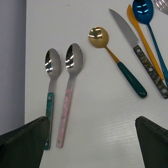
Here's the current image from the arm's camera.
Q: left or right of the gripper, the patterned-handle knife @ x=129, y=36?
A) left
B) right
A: B
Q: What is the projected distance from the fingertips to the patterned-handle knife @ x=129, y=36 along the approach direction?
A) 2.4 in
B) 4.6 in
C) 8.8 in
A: C
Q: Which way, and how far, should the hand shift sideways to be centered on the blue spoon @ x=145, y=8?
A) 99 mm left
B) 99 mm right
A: B
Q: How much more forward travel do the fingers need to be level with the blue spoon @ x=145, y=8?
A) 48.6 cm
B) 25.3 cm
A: B
